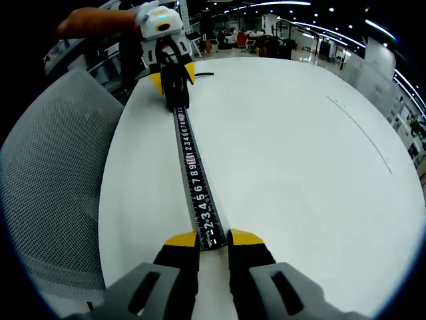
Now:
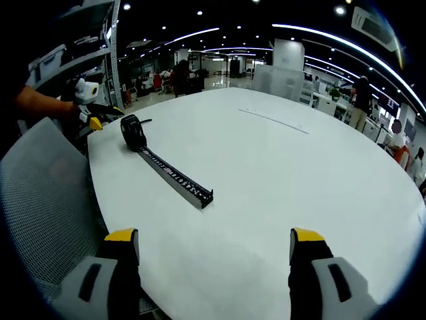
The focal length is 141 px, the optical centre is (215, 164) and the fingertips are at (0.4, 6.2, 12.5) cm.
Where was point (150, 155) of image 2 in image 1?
[183, 123]
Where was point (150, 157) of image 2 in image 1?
[180, 125]
